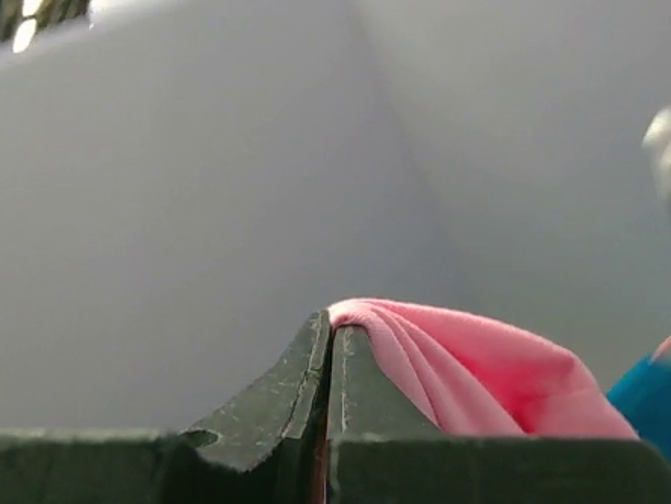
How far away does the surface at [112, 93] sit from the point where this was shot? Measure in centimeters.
77.7
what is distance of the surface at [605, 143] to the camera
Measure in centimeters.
72.8
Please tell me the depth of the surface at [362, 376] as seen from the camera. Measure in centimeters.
9.9
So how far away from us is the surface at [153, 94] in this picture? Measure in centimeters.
80.3
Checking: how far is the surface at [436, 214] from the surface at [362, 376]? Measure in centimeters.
96.9
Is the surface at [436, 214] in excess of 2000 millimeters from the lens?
nope
